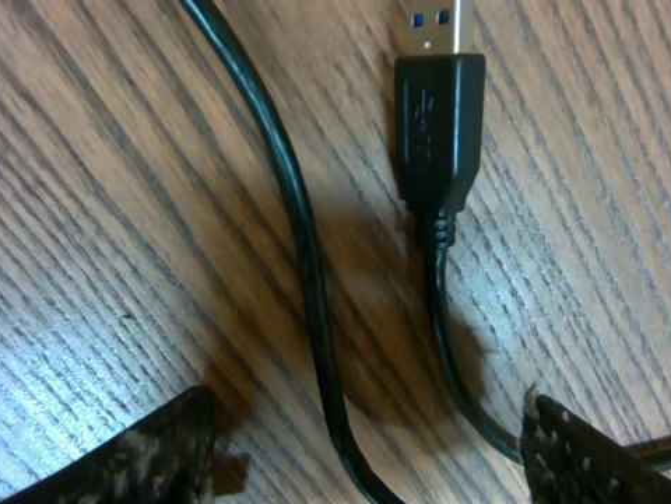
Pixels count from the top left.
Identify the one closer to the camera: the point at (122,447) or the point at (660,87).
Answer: The point at (122,447) is the nearer one.
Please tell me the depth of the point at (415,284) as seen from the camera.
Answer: About 3.9 in.
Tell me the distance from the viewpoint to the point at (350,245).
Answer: I'd estimate 3.8 in.
